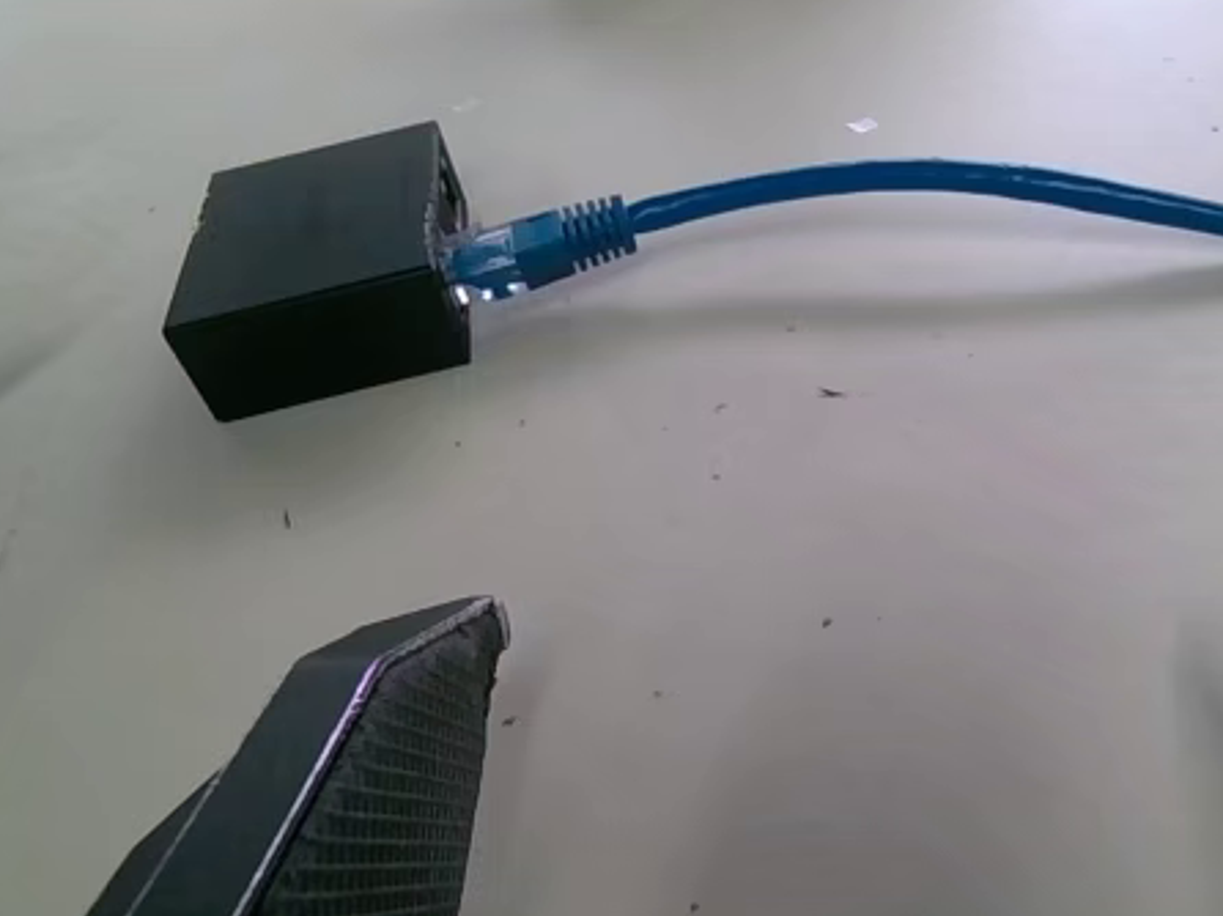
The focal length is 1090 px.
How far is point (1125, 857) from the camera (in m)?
0.102
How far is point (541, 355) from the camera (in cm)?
16.4
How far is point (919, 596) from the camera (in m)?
0.124
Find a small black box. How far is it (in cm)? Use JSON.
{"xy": [311, 294], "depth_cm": 15.5}
